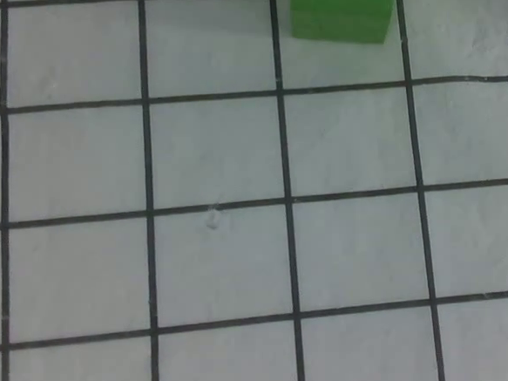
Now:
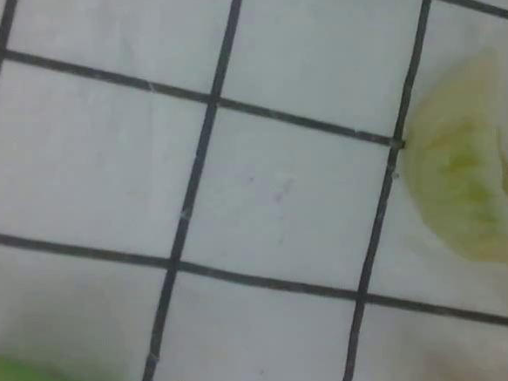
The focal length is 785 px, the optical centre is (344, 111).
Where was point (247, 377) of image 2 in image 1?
out of view
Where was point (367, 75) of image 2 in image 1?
out of view
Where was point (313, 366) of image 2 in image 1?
out of view
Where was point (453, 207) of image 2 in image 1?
out of view
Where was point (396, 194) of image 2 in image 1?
out of view
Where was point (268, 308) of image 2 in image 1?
out of view
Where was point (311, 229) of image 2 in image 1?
out of view
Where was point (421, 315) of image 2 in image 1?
out of view
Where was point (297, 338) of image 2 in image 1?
out of view
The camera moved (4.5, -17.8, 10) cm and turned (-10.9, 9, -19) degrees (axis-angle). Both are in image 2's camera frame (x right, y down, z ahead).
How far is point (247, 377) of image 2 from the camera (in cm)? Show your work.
Same point in image 1: out of view, so can't triangulate
Estimated depth ≈ 19.5 cm
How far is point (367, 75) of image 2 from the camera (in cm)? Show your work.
Same point in image 1: out of view, so can't triangulate
Estimated depth ≈ 20.3 cm
